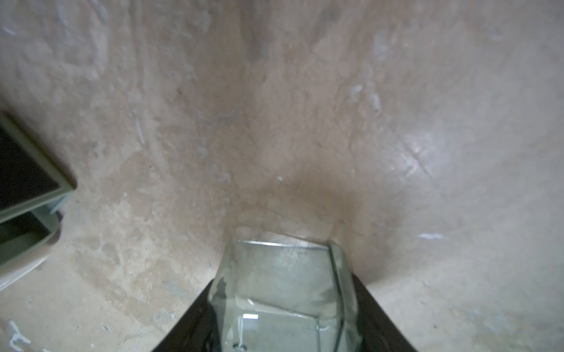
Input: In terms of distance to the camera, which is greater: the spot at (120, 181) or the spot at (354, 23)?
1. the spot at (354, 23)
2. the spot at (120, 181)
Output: 2
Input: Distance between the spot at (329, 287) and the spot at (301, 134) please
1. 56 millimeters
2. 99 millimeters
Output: 1
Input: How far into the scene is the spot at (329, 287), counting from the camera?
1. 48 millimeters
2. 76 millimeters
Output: 2
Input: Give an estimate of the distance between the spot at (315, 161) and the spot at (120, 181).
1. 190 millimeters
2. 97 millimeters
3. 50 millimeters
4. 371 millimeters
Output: 2
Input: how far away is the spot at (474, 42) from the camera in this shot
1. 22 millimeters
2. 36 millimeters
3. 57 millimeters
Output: 3
